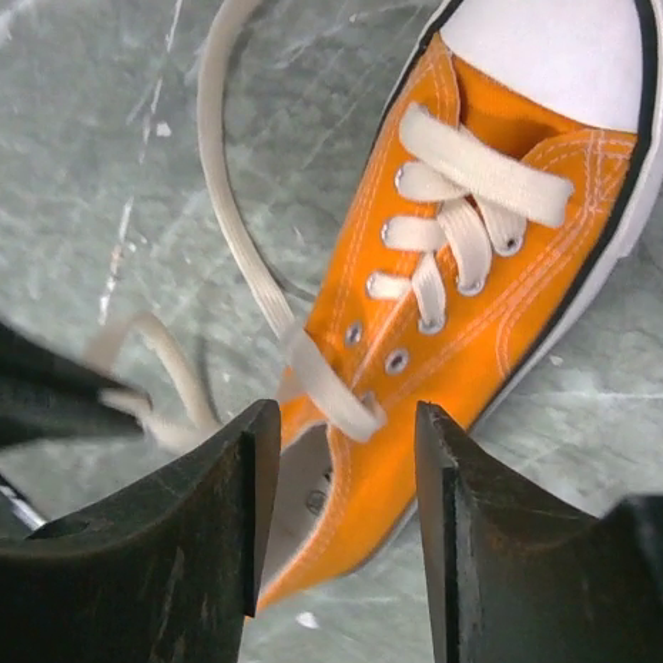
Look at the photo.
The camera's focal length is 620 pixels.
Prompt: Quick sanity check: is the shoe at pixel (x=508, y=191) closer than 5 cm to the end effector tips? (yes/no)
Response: no

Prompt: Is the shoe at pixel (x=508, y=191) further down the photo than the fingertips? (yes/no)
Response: no

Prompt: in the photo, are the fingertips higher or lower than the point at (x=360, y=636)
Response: higher

